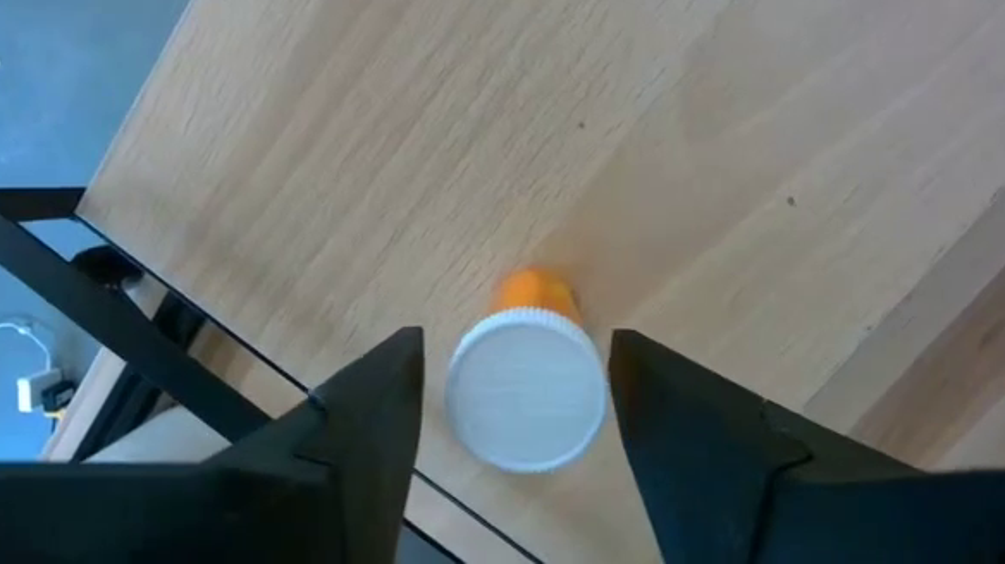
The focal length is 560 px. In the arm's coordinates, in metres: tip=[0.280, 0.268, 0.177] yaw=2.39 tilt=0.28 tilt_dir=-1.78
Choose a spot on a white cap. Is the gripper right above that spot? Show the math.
White cap: at (524, 380)
Where the gripper would land: (528, 356)
Offset right in the picture ≈ 0.001 m
Offset up in the picture ≈ 0.002 m
Picture right, in the arm's axes = (cos(yaw), sin(yaw)) = (cos(2.39), sin(2.39)) = (-0.731, 0.683)
Picture up, in the arm's axes = (-sin(yaw), cos(yaw)) = (-0.683, -0.731)
Move = offset right * picture right + offset up * picture up = 0.001 * (-0.731, 0.683) + 0.002 * (-0.683, -0.731) = (-0.002, -0.001) m
Goal = tip + move = (0.280, 0.268) + (-0.002, -0.001) = (0.278, 0.267) m
Length of the move = sqrt((-0.002)^2 + (-0.001)^2) = 0.002 m
Lined up (within 0.02 m)? 0.002 < 0.02, so yes
